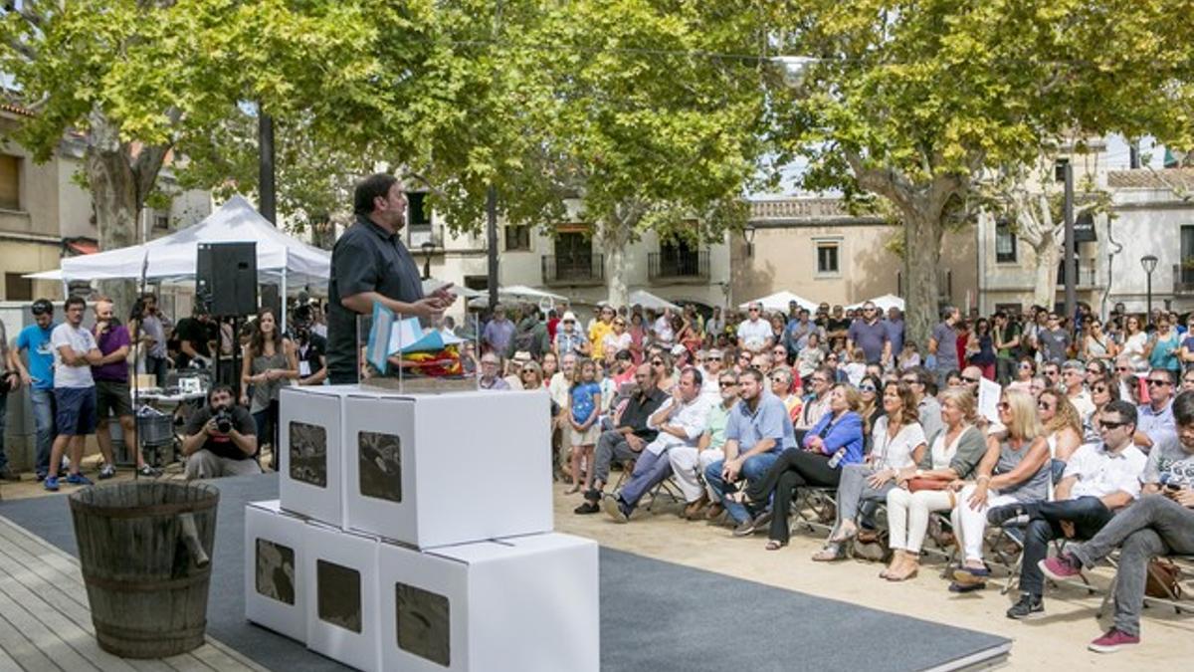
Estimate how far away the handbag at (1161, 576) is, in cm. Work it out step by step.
Edge pixels: (1163, 558), (1163, 598)
Real size ~ 25.3 cm
Size in the image = 598 - 558 = 40 px
Focal length ~ 1250 px
Depth = focal length * real size / size in the image = 1250 * 25.3 / 40 = 790.6 cm
